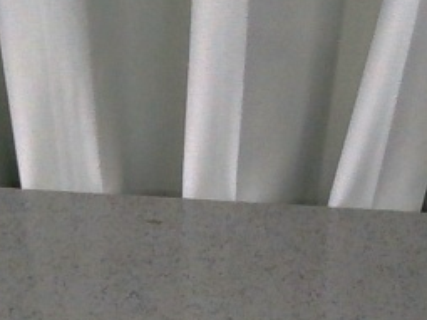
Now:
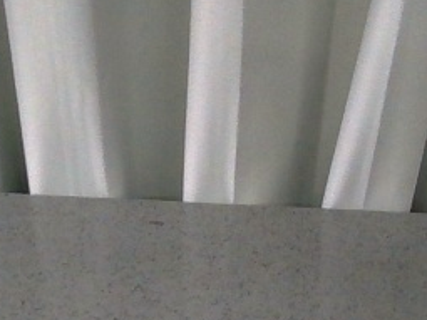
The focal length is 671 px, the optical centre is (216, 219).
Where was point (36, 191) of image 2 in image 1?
[27, 185]
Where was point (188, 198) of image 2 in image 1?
[187, 194]
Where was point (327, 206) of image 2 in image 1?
[334, 204]
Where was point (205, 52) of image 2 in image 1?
[206, 42]
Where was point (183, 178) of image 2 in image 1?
[182, 173]
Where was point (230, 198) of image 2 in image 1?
[231, 194]
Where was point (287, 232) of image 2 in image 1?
[291, 232]
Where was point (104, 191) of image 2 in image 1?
[99, 186]
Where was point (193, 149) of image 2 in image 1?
[193, 144]
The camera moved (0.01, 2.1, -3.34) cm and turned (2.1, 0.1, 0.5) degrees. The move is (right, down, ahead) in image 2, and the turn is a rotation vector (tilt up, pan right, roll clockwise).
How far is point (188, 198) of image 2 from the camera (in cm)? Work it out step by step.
In image 1: (187, 194)
Lens distortion: small
With the camera's turn undone = (187, 194) rotated by (-2.1, -0.1, -0.5) degrees = (186, 219)
Parallax in y = 219 - 198 = 21 px
Pixels from centre = 219 - 219 = 0 px
Depth = (focal length * move down - pixels from centre * move ahead) / parallax = (671 * 2.1 - 0 * (-3.34)) / 21 = (1409.1 - 0) / 21 = 1409.1 / 21 = 67.1 cm
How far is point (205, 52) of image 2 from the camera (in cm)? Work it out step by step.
In image 1: (206, 42)
Lens distortion: small
With the camera's turn undone = (206, 42) rotated by (-2.1, -0.1, -0.5) degrees = (203, 68)
Parallax in y = 68 - 52 = 16 px
Pixels from centre = 68 - 219 = -151 px
Depth = (focal length * move down - pixels from centre * move ahead) / parallax = (671 * 2.1 - (-151) * (-3.34)) / 16 = (1409.1 - 504.34) / 16 = 904.76 / 16 = 56.5 cm
